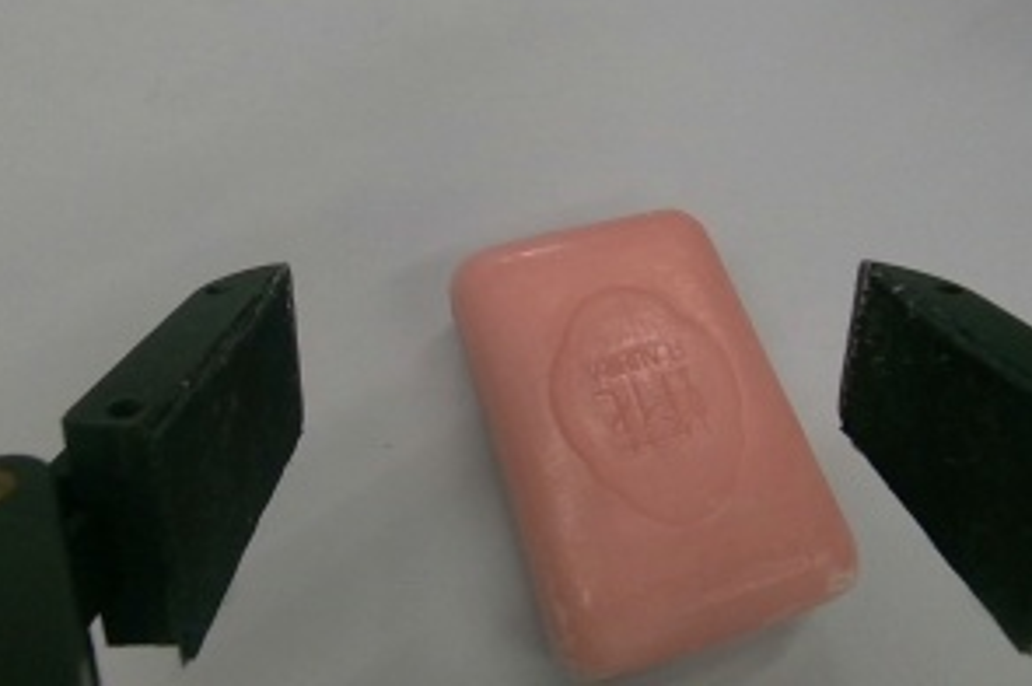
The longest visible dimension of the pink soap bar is seventy-four millimetres.
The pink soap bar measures fifty millimetres across.
